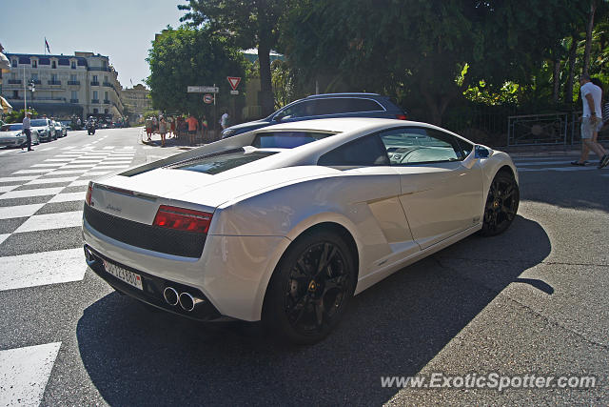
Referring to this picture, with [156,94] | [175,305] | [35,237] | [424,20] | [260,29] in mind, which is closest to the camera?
[175,305]

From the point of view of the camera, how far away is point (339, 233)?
8.82 feet

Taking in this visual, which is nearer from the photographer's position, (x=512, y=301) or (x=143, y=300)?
(x=143, y=300)

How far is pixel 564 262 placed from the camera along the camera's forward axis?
387cm

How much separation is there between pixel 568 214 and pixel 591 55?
63.7 feet

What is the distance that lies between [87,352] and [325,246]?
1486mm

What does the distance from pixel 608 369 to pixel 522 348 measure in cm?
40

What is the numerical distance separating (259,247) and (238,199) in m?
0.26

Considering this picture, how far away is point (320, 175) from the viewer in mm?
2688

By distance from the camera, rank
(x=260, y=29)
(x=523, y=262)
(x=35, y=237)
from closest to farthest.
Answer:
1. (x=523, y=262)
2. (x=35, y=237)
3. (x=260, y=29)

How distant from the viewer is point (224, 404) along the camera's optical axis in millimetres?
2088

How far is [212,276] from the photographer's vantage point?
2213 millimetres

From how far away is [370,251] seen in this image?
2.88 m

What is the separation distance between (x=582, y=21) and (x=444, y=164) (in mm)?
14231

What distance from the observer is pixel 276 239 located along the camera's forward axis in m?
2.31

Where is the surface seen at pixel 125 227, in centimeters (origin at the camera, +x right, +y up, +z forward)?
(-103, -14, 260)

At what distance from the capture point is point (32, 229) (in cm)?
545

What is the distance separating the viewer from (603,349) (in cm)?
248

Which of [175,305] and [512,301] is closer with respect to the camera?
[175,305]

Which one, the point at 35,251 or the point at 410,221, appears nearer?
the point at 410,221

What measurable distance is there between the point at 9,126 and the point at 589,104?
2663 centimetres

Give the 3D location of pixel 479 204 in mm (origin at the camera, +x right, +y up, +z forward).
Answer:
(1592, -9, 4133)

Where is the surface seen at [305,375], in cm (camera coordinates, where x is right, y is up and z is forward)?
(1, -87, 231)
